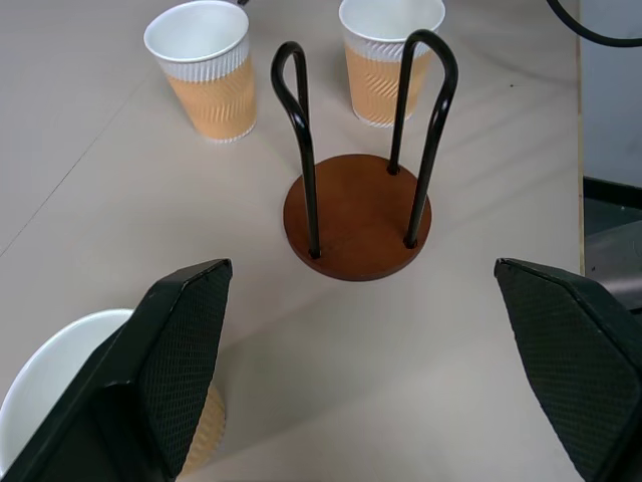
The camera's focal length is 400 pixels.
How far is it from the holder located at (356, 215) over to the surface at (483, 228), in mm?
Roughly 89 mm

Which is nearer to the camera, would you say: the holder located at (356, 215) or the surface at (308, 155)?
The surface at (308, 155)

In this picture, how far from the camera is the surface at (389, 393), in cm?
Roughly 22.7 cm

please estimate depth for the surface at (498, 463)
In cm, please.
Roughly 20.5 cm

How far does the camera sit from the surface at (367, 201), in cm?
Roughly 28.4 cm

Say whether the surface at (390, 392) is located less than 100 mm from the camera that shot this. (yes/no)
No

